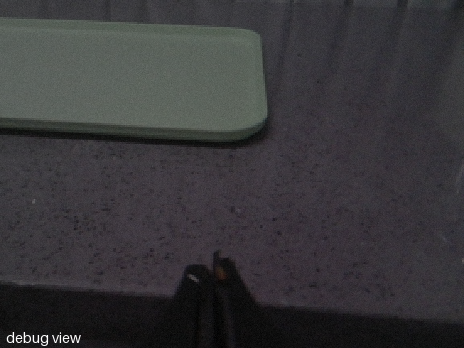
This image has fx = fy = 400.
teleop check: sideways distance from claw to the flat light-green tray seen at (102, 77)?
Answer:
Left: 3.9 inches.
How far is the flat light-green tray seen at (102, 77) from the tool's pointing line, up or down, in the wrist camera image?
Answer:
Up: 1.4 inches.
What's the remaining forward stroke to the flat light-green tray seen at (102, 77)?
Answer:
11.1 inches.
